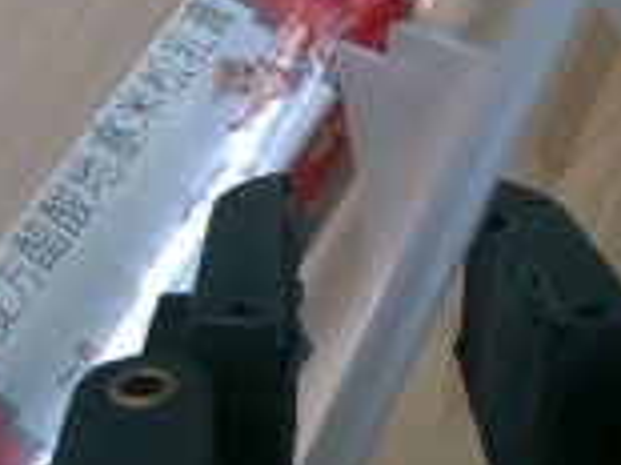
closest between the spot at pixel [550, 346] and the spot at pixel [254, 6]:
The spot at pixel [550, 346]
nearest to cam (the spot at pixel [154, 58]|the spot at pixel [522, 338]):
The spot at pixel [522, 338]
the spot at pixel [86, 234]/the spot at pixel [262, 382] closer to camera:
The spot at pixel [262, 382]
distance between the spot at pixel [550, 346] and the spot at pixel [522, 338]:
0.2 inches
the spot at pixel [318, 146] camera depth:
6.9 inches
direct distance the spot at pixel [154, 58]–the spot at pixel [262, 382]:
4.5 inches
